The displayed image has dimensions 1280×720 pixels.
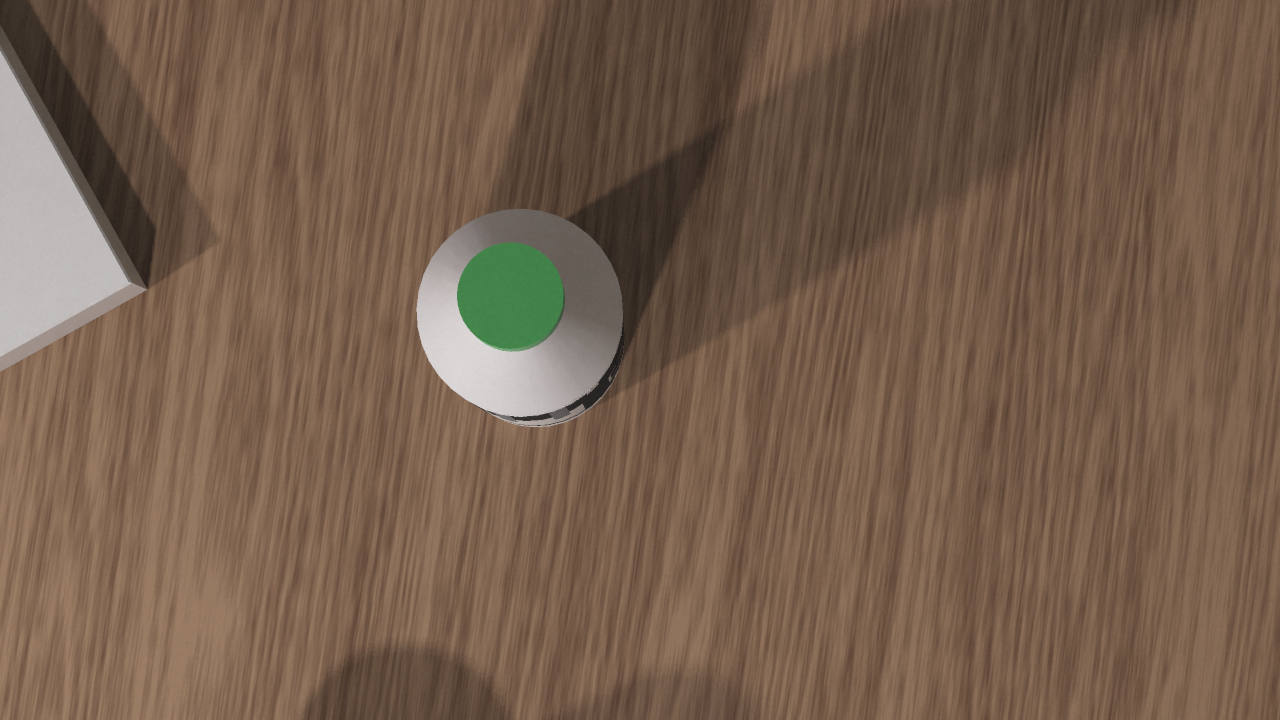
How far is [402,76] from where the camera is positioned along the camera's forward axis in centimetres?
84.8

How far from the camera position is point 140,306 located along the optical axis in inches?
33.18

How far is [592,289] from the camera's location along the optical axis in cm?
69.9

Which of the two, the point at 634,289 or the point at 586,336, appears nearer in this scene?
the point at 586,336

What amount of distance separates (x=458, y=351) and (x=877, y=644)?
22.3 cm

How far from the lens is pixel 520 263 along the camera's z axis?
0.660 metres

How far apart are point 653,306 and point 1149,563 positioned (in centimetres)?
19.9

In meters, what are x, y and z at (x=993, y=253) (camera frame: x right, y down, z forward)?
(0.127, -0.038, 0.845)

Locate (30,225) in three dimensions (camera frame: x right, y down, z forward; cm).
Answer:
(-21.2, -4.7, 81.7)

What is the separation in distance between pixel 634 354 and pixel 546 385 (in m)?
0.144

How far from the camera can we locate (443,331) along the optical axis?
2.291 ft

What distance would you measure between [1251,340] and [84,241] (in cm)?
41.5

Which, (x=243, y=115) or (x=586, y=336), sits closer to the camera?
(x=586, y=336)

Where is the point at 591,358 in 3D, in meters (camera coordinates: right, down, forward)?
(-0.015, 0.000, 0.705)

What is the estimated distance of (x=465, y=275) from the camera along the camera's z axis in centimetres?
66.0

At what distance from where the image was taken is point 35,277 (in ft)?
2.677

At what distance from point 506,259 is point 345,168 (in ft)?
0.662

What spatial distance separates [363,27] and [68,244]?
13.1 cm

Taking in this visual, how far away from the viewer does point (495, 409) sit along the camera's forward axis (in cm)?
71.2

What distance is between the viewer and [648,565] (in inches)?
32.99
